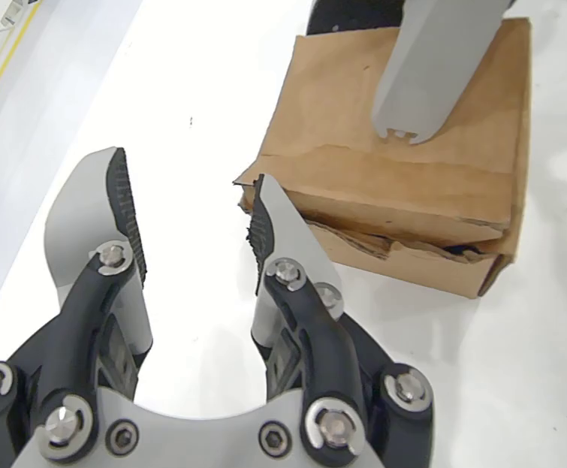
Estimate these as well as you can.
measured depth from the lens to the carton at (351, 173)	0.125 m
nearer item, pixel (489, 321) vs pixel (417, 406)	pixel (417, 406)
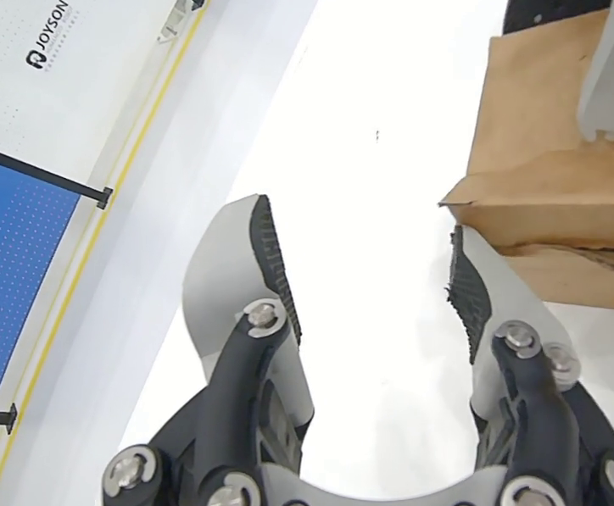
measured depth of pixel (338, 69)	0.331 m
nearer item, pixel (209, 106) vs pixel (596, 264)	pixel (596, 264)
